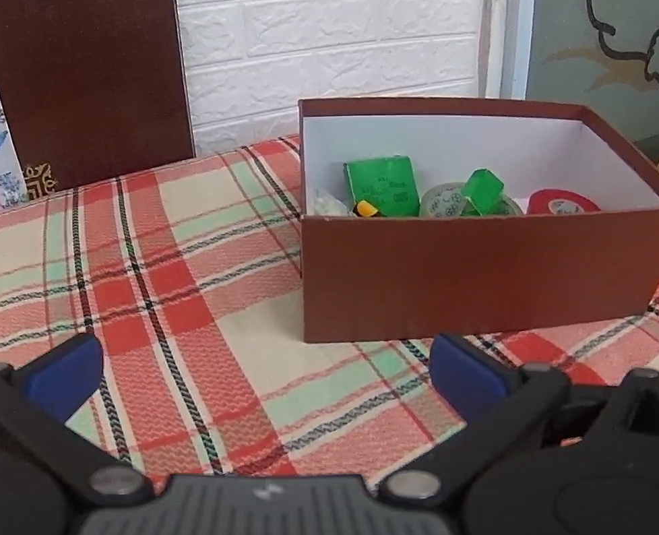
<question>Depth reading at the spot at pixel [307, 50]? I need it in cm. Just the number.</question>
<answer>60.6</answer>
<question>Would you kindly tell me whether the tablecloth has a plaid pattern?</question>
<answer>Yes, the tablecloth has a plaid pattern.</answer>
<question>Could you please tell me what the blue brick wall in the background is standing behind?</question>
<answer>The brick wall is white, behind the table.</answer>
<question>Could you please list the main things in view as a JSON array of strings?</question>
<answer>["open box", "green block-shaped items", "rolls of tape", "small yellow and black item", "tablecloth", "brick wall", "dark brown panel", "gripper fingers"]</answer>
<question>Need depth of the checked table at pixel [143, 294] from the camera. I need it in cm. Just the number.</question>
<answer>38.3</answer>
